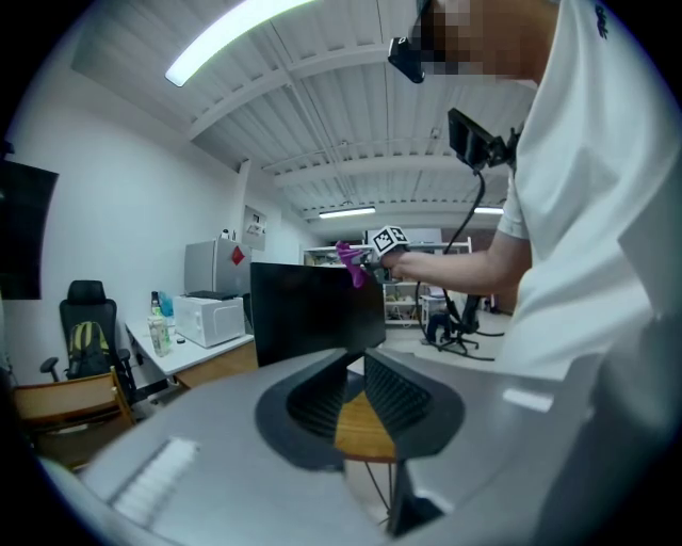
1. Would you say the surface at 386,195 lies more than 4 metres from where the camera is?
nope
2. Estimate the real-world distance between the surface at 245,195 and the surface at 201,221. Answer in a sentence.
The Euclidean distance from the surface at 245,195 to the surface at 201,221 measures 0.66 metres.
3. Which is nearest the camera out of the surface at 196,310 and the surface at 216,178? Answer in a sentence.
Measured from the camera, the closer of the surface at 196,310 and the surface at 216,178 is the surface at 196,310.
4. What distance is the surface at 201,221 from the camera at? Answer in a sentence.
The surface at 201,221 lies at roughly 1.41 metres from the camera.
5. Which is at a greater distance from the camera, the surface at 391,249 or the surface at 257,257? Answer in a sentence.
Comparing the surface at 391,249 with the surface at 257,257, the object at greater depth is the surface at 257,257.
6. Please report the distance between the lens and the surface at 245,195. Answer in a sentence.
The z-distance from the camera to the surface at 245,195 is 1.81 metres.
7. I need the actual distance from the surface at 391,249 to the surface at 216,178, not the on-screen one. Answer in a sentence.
The actual distance between the surface at 391,249 and the surface at 216,178 is close to 2.30 metres.
